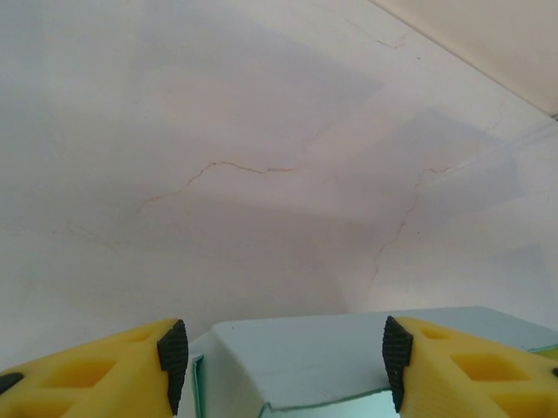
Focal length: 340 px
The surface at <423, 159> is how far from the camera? 0.378 m.
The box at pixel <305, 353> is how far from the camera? 0.117 m.
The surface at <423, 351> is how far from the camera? 0.071 m.
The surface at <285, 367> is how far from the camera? 0.105 m.
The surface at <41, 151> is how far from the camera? 0.186 m.
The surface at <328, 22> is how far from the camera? 0.373 m.
